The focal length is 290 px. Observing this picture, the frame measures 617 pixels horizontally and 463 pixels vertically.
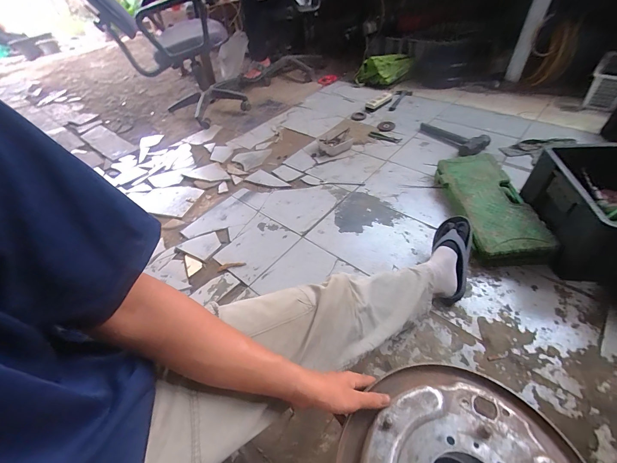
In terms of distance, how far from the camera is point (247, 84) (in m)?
1.987

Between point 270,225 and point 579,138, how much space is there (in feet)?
4.056

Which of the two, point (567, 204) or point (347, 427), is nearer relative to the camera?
point (347, 427)

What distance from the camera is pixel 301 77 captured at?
2.097m

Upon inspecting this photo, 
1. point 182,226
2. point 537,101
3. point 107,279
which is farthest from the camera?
point 537,101

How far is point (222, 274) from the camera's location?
0.922m

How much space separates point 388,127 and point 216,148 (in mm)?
894

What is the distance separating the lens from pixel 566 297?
75.3cm

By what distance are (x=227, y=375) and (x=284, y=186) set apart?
97.6cm

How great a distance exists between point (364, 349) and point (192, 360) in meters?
0.319

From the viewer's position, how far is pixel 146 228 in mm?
280

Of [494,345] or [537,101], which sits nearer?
[494,345]

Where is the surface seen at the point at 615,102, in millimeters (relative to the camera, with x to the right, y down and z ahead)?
(1265, -534, 1181)

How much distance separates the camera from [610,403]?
0.589m

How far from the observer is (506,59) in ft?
5.189

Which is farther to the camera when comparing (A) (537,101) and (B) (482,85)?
(B) (482,85)

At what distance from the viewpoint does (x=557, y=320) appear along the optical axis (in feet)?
2.338

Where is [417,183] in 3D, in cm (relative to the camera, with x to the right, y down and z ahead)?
(43.7, -19.2, 114.6)

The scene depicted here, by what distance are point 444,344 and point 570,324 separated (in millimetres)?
314

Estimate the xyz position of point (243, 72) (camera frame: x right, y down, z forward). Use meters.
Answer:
(-0.449, -1.094, 1.975)

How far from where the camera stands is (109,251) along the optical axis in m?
0.250

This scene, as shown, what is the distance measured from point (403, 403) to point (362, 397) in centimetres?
6.0

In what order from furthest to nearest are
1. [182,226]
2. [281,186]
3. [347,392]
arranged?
[281,186]
[182,226]
[347,392]
